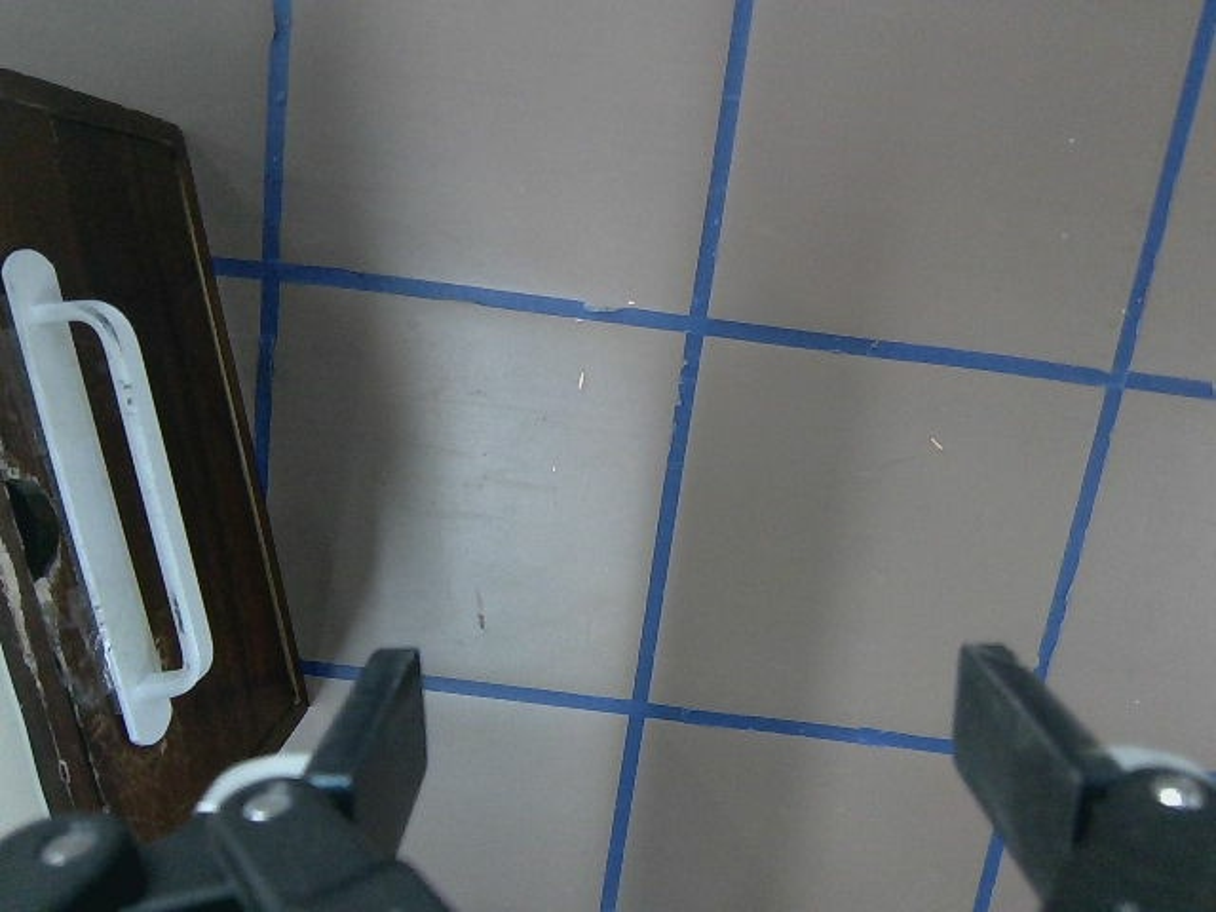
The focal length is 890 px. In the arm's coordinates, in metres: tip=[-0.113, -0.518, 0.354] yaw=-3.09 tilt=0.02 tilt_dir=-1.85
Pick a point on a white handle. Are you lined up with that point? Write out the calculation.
White handle: pixel (40, 308)
Spot straight below the gripper: (654, 403)
Error right in the picture ≈ -0.233 m
Error up in the picture ≈ 0.062 m
Picture right, in the arm's axes = (cos(yaw), sin(yaw)) = (cos(-3.09), sin(-3.09)) = (-0.999, -0.052)
Picture up, in the arm's axes = (-sin(yaw), cos(yaw)) = (0.052, -0.999)
Move = error right × picture right + error up × picture up = -0.233 × (-0.999, -0.052) + 0.062 × (0.052, -0.999) = (0.236, -0.050) m
New position = tip + move = (-0.113, -0.518) + (0.236, -0.050) = (0.123, -0.568) m
Length of the move = √(0.236² + (-0.050)²) = 0.241 m
Lined up (within 0.02 m)? 0.241 ≥ 0.02, so no
